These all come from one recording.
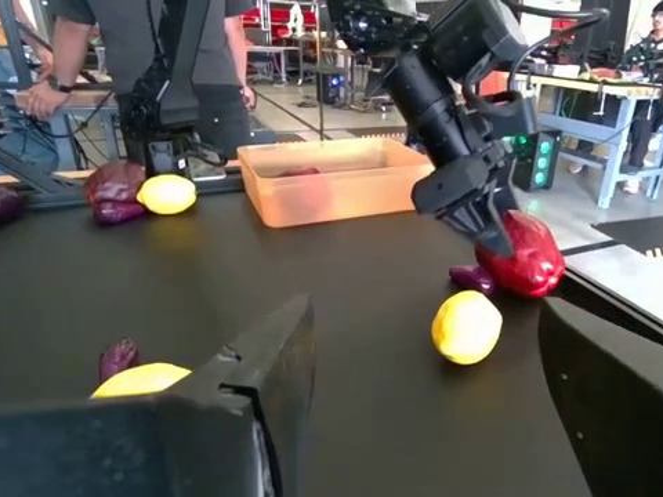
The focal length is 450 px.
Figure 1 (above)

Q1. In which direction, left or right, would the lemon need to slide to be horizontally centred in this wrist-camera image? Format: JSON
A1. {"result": "left"}

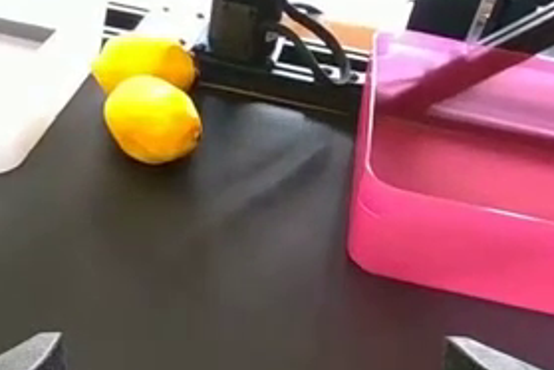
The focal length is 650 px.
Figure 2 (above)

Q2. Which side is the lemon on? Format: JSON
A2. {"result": "left"}

